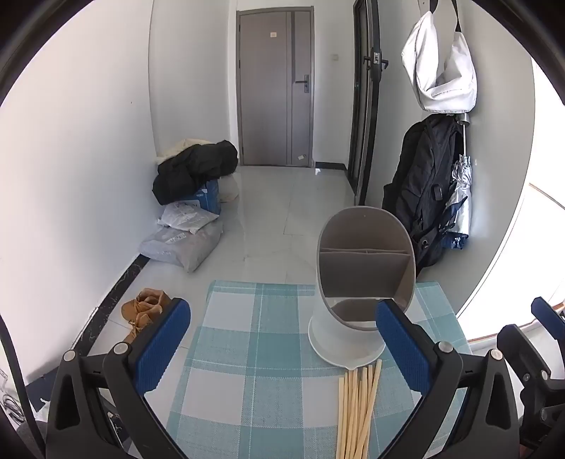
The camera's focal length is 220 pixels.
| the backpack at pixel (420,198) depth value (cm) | 43.8 |
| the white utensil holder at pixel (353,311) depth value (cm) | 20.7 |
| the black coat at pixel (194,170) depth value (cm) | 101.5 |
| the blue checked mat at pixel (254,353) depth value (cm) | 26.9 |
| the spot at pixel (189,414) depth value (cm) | 18.3 |
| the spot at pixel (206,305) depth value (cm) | 33.4 |
